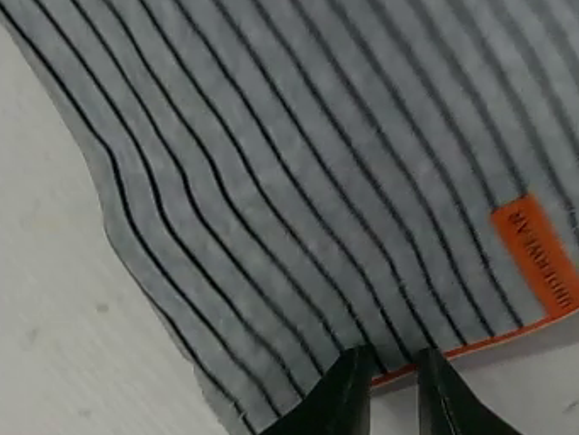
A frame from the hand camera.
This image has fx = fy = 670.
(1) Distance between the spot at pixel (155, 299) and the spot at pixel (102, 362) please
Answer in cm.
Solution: 2.8 cm.
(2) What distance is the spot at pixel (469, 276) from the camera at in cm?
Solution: 14.8 cm.
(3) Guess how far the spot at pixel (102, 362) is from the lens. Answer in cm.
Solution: 18.3 cm.
